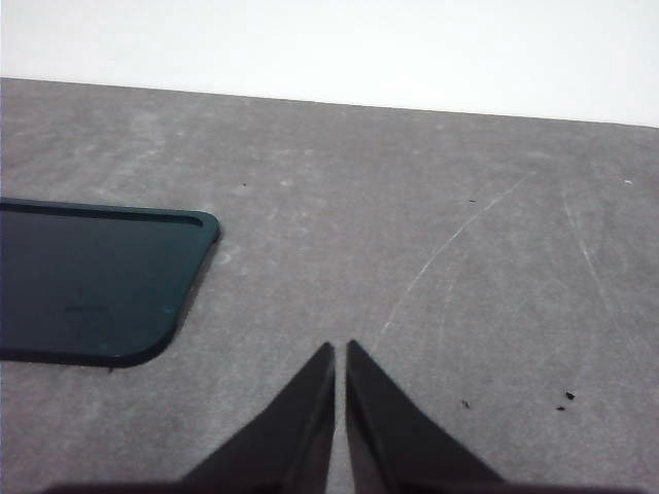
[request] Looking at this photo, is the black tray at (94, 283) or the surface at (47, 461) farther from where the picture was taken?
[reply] black tray at (94, 283)
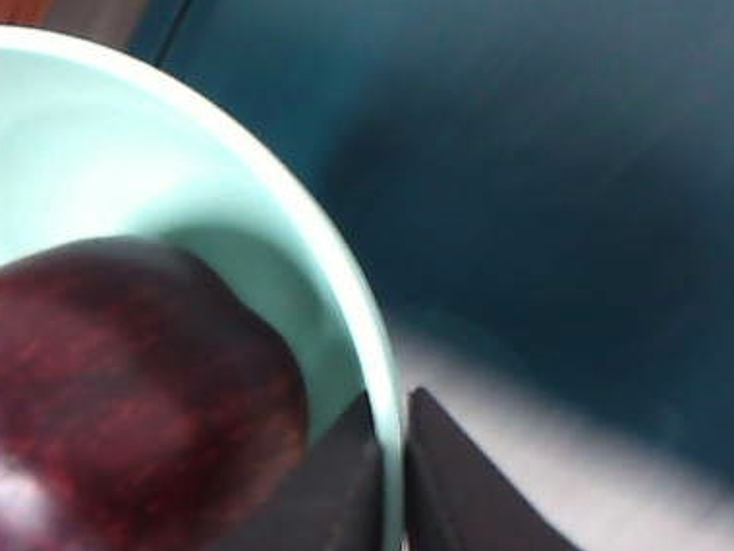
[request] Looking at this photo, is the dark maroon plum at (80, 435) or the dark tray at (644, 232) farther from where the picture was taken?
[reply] dark tray
